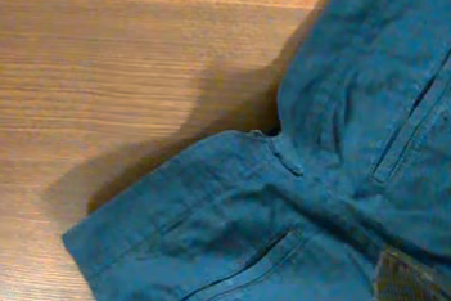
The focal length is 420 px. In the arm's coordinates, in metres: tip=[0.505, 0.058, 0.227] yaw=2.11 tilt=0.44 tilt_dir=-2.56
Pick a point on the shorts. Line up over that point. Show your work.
Shorts: at (424, 158)
Going straight down, the gripper lands at: (186, 165)
Error right in the image ≈ 0.181 m
Error up in the image ≈ 0.007 m
Image right, in the arm's axes = (cos(yaw), sin(yaw)) = (cos(2.11), sin(2.11)) = (-0.513, 0.858)
Image up, in the arm's axes = (-sin(yaw), cos(yaw)) = (-0.858, -0.513)
Move = error right × image right + error up × image up = 0.181 × (-0.513, 0.858) + 0.007 × (-0.858, -0.513) = (-0.099, 0.152) m
Goal = tip + move = (0.505, 0.058) + (-0.099, 0.152) = (0.406, 0.210) m
Distance to move = √((-0.099)² + 0.152²) = 0.181 m
Lined up before moving (within 0.02 m)? 0.181 ≥ 0.02, so no
